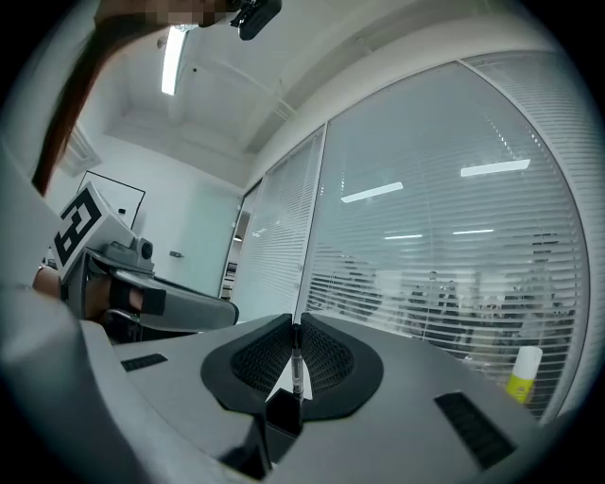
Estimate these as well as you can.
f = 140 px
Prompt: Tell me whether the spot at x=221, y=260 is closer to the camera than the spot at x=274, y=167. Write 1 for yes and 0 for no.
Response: 0

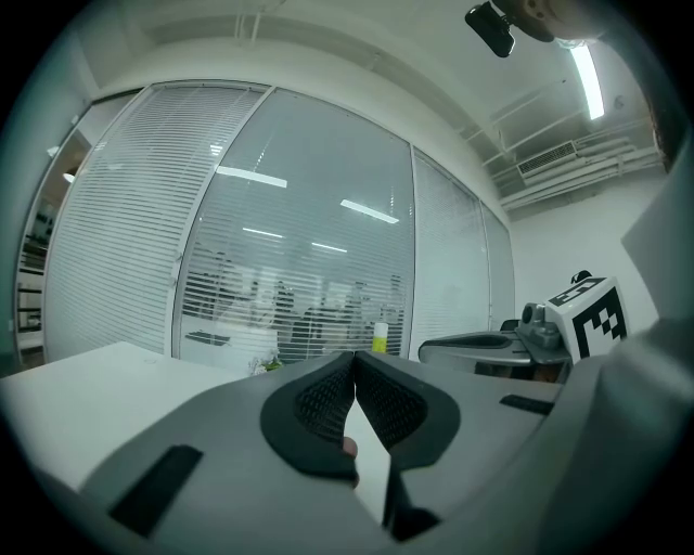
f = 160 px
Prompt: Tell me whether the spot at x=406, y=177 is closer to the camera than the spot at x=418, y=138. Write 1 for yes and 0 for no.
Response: 1

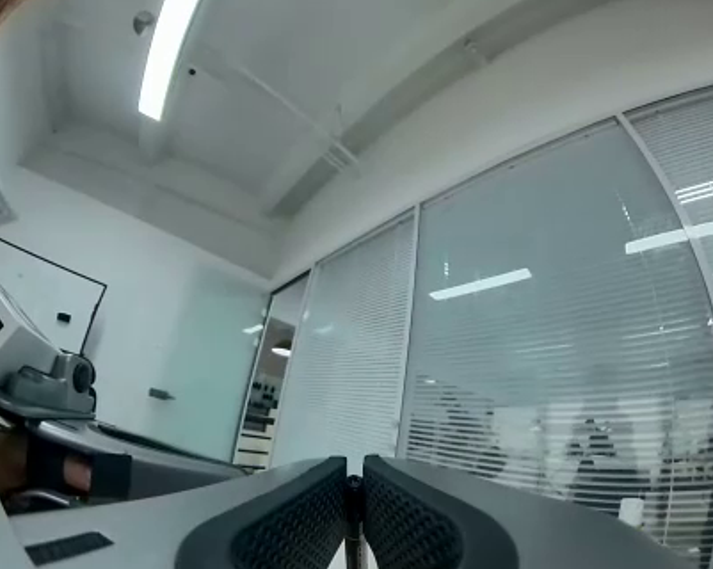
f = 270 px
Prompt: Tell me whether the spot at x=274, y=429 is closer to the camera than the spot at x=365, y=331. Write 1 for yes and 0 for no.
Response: 0

